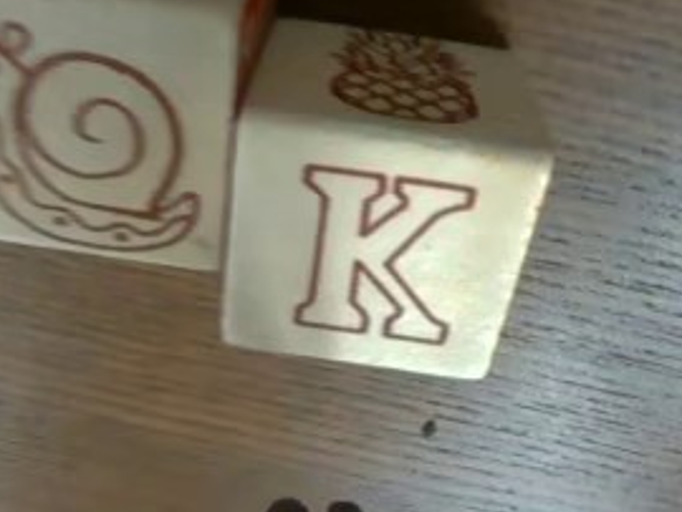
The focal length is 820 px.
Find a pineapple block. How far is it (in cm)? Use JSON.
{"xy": [395, 165], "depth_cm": 8.1}
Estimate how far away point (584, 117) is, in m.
0.109
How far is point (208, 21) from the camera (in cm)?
7.5
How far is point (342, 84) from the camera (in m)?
0.087
